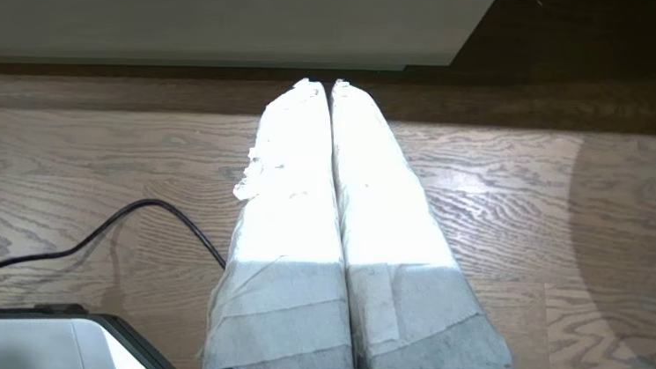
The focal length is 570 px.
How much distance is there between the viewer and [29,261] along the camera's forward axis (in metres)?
0.830

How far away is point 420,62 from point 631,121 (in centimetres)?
36.6

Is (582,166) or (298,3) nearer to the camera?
(298,3)

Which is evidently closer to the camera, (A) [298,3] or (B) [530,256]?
(A) [298,3]

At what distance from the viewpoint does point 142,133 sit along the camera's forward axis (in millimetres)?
874

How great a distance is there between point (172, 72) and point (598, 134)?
2.243 feet

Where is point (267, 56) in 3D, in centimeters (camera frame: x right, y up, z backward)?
(-9.1, 18.5, -79.5)

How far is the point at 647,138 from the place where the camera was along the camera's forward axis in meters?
0.913

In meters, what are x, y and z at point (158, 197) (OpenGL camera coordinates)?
(-0.268, -0.020, -0.859)

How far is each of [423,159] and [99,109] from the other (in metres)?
0.524

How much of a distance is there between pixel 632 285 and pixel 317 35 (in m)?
0.589

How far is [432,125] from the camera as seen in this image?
89.8 cm

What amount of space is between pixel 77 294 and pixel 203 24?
0.451 meters

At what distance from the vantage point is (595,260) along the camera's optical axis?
87.7cm

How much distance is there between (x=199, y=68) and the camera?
0.898 meters

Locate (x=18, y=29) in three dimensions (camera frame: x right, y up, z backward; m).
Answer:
(-0.414, 0.205, -0.694)

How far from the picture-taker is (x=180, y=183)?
0.864 m

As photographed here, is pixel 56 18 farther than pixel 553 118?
No

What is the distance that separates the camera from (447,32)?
0.708 meters

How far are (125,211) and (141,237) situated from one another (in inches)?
1.88

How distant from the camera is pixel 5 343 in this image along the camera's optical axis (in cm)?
57.2
